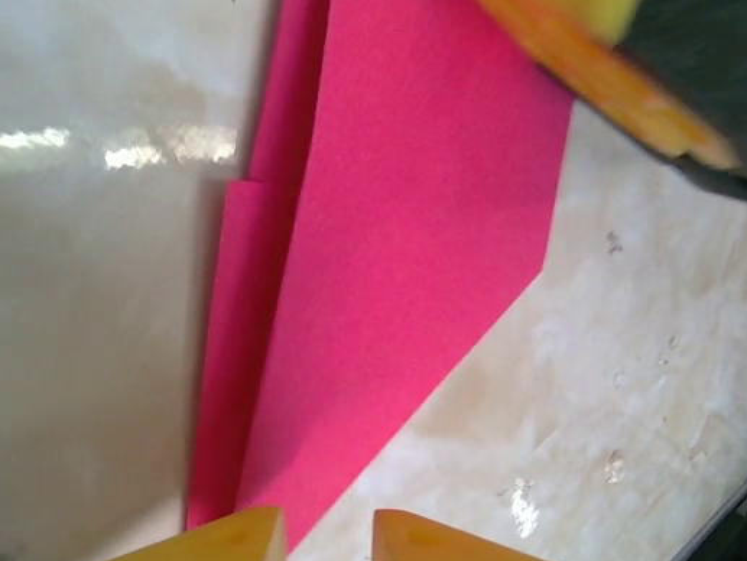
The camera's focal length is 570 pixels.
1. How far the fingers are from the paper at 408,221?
The Euclidean distance from the gripper fingertips to the paper at 408,221 is 63 mm.
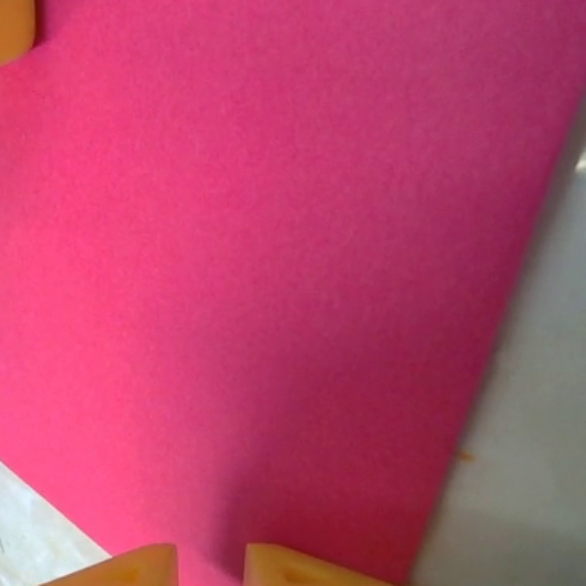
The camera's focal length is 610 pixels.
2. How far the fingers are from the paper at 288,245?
The Euclidean distance from the gripper fingertips to the paper at 288,245 is 52 mm.
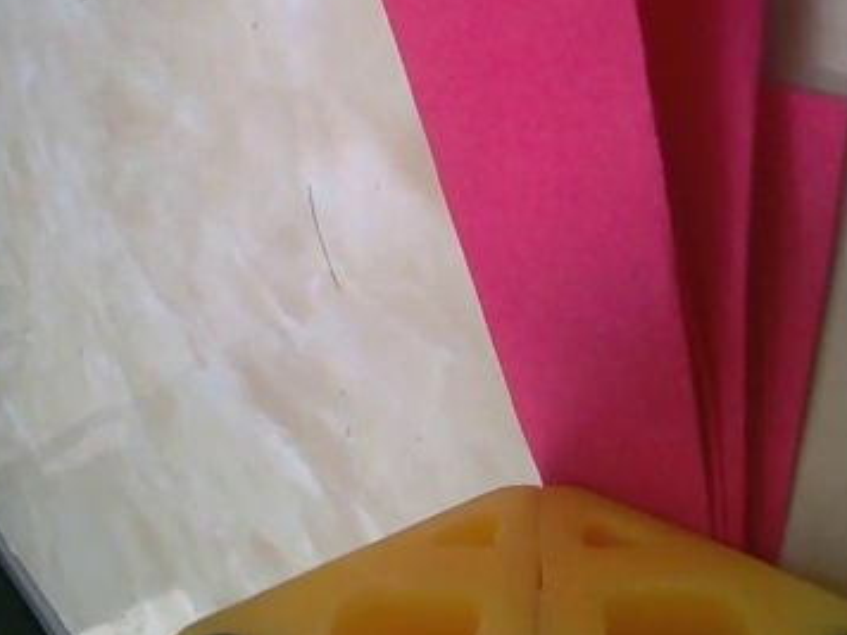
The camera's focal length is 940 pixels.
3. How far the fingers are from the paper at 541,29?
The Euclidean distance from the gripper fingertips to the paper at 541,29 is 51 mm.
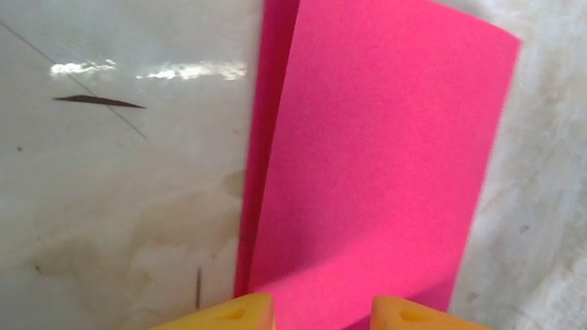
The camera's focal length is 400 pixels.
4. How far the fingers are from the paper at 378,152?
The Euclidean distance from the gripper fingertips to the paper at 378,152 is 44 mm.
